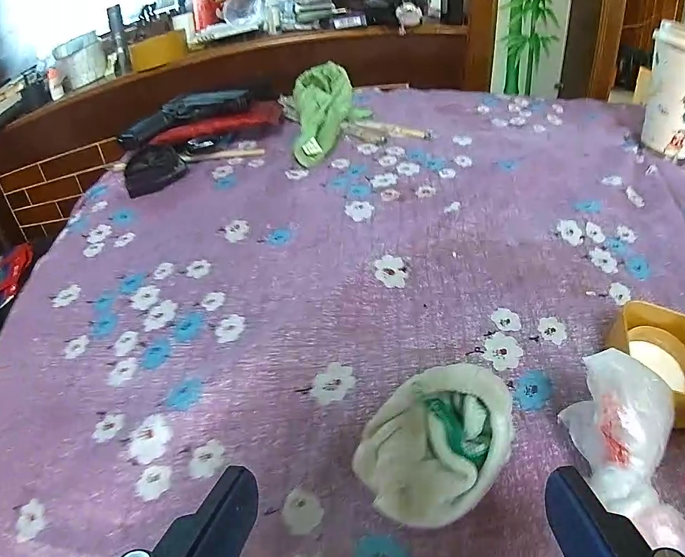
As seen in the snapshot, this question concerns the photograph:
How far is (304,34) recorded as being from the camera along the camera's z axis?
644 millimetres

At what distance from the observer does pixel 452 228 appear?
0.31m

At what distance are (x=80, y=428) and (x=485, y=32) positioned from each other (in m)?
0.80

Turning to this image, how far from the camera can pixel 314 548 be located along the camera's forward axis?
0.15m

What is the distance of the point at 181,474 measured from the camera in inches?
7.18

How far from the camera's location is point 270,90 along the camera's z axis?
0.50 metres

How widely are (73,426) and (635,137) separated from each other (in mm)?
672

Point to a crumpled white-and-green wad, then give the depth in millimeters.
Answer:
(437, 443), 143 millimeters

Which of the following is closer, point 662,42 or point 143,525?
point 143,525

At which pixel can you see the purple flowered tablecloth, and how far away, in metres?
(405, 282), 0.269 metres

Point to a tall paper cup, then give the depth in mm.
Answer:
[679,90], 368 mm

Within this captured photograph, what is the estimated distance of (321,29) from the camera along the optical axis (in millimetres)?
660

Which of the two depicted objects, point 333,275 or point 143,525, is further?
point 333,275

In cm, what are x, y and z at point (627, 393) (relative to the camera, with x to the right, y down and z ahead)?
(11.1, 4.1, 13.7)

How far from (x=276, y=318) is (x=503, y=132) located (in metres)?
0.37

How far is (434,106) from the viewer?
1.768 feet

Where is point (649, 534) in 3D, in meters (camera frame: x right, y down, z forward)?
(0.110, 0.089, 0.105)

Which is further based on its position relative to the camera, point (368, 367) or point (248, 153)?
point (248, 153)

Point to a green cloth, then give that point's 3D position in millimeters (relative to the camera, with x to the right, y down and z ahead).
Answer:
(321,107), at (-27, -186, 443)

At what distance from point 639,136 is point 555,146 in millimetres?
171

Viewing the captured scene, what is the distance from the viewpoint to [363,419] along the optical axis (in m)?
0.20
